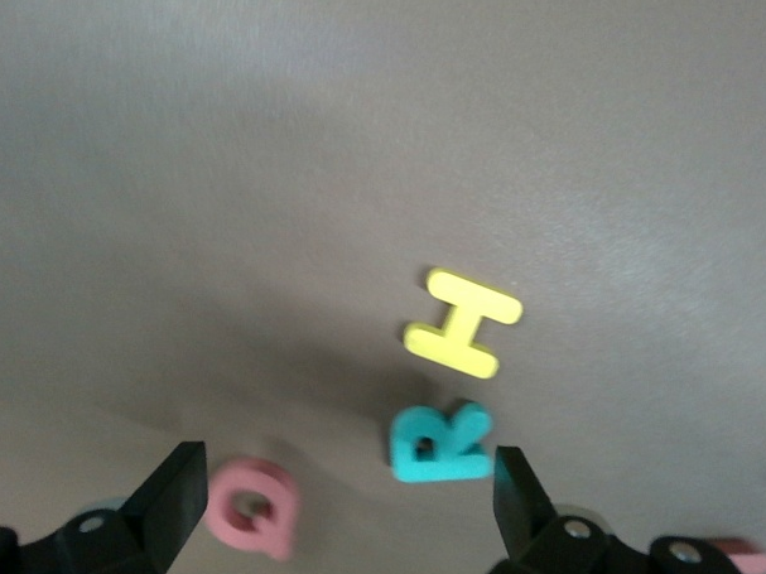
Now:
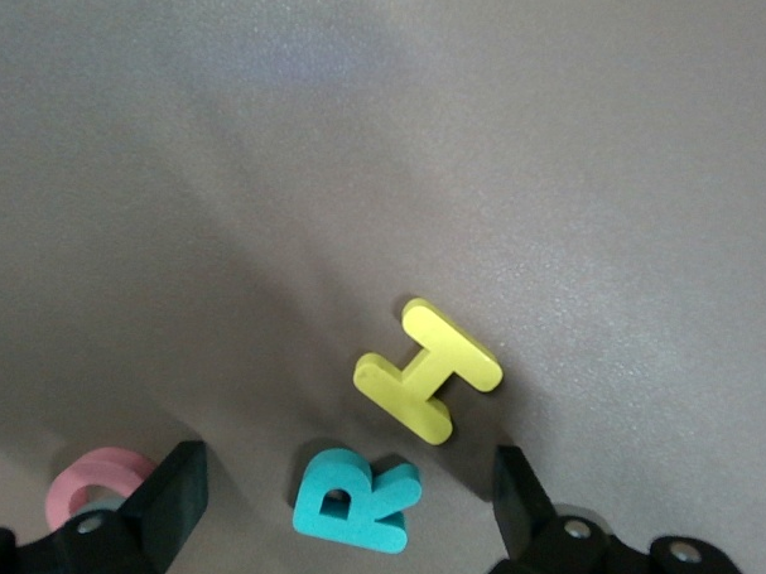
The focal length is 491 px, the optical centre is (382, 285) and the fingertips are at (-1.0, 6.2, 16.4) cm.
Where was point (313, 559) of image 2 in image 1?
[422, 501]
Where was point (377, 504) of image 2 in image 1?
[457, 441]
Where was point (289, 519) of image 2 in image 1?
[392, 473]
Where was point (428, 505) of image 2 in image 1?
[499, 429]
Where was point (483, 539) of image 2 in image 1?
[556, 447]
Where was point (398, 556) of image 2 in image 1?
[486, 479]
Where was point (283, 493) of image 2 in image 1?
[380, 455]
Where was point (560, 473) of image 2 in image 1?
[598, 372]
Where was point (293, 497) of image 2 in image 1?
[389, 454]
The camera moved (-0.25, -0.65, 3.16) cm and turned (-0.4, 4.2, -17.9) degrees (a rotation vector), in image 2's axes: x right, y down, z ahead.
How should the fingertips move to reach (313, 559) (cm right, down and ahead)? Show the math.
Same point in image 1: (422, 501)
Lens distortion: small
With the camera's turn undone = (422, 501) rotated by (0.4, -4.2, 17.9) degrees = (319, 494)
Parallax in y = 494 - 559 = -65 px
Pixels from centre = 494 - 285 = 209 px
Depth = (focal length * move down - pixels from centre * move ahead) / parallax = (491 * (-0.65) - 209 * 3.16) / (-65) = (-319.15 - 660.44) / (-65) = -979.59 / (-65) = 15.1 cm
Right of the camera = (x - centre x) * depth / focal length = (313 - 382) * 15.1 / 491 = -2.1 cm
Down from the camera = (y - centre y) * depth / focal length = (559 - 285) * 15.1 / 491 = 8.4 cm
Offset = (right, down, depth) - fingertips = (-2.1, 8.4, 15.1) - (-1.0, 6.2, 16.4) = (-1.1, 2.2, -1.3) cm
Between the fingers? no
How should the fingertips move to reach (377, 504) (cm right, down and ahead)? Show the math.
Same point in image 1: (457, 441)
Lens distortion: small
With the camera's turn undone = (457, 441) rotated by (0.4, -4.2, 17.9) degrees = (370, 446)
Parallax in y = 446 - 504 = -58 px
Pixels from centre = 446 - 285 = 161 px
Depth = (focal length * move down - pixels from centre * move ahead) / parallax = (491 * (-0.65) - 161 * 3.16) / (-58) = (-319.15 - 508.76) / (-58) = -827.91 / (-58) = 14.3 cm
Right of the camera = (x - centre x) * depth / focal length = (377 - 382) * 14.3 / 491 = -0.1 cm
Down from the camera = (y - centre y) * depth / focal length = (504 - 285) * 14.3 / 491 = 6.4 cm
Offset = (right, down, depth) - fingertips = (-0.1, 6.4, 14.3) - (-1.0, 6.2, 16.4) = (0.9, 0.2, -2.1) cm
Between the fingers? yes
